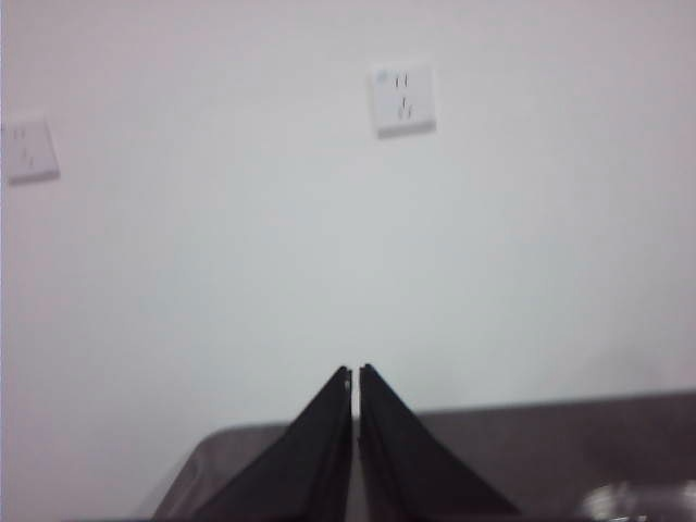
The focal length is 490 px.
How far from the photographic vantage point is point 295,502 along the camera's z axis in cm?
7.0

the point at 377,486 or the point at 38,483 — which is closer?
the point at 377,486

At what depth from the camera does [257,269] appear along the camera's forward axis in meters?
0.779

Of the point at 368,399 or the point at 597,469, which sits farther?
the point at 597,469

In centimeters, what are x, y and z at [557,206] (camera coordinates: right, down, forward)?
(29.9, -8.3, 75.8)

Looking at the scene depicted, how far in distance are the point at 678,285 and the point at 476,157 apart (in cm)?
38.2

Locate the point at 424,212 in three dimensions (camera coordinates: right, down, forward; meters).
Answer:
(0.097, -0.074, 0.761)

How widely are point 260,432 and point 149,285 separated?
11.92 inches

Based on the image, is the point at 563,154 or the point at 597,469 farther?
the point at 563,154

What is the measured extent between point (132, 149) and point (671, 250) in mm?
836

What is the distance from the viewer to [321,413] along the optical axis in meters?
0.098

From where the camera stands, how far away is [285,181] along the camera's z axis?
0.749 m

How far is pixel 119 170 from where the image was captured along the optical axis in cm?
74.4

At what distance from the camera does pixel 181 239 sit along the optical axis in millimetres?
767

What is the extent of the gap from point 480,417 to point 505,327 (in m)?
0.151

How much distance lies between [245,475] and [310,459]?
11 mm

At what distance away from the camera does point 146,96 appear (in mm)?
722

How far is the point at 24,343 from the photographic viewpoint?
2.651 feet

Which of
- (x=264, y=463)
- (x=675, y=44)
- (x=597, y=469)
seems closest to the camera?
(x=264, y=463)

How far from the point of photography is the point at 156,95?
0.721 meters

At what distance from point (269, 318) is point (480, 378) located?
0.363m

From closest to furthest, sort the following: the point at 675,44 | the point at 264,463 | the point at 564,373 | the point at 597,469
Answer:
the point at 264,463
the point at 597,469
the point at 675,44
the point at 564,373

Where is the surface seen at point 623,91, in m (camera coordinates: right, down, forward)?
(0.380, -0.245, 0.721)
